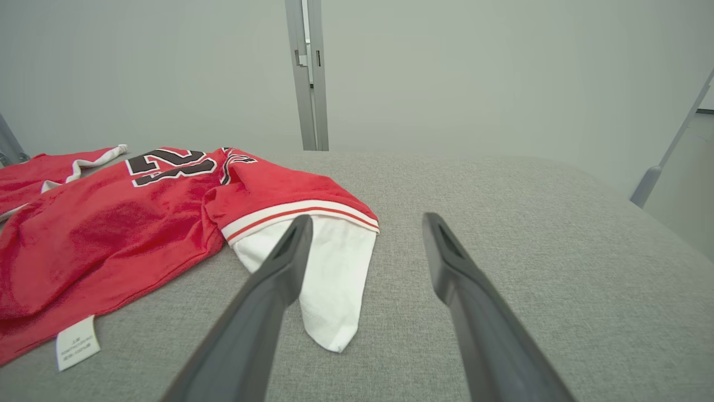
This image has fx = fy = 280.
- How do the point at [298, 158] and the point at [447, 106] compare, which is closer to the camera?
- The point at [298, 158]
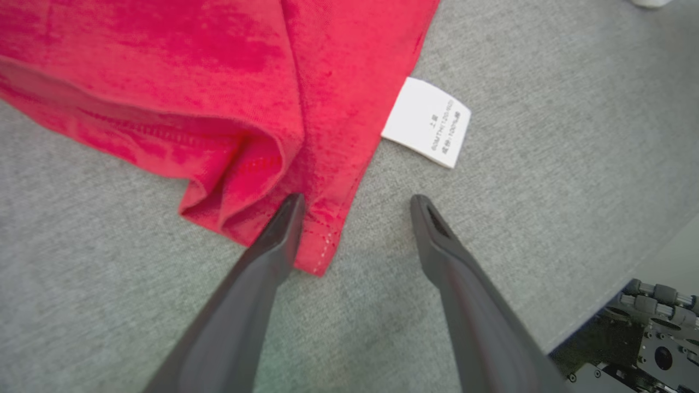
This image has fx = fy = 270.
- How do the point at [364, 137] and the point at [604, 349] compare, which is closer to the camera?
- The point at [364, 137]
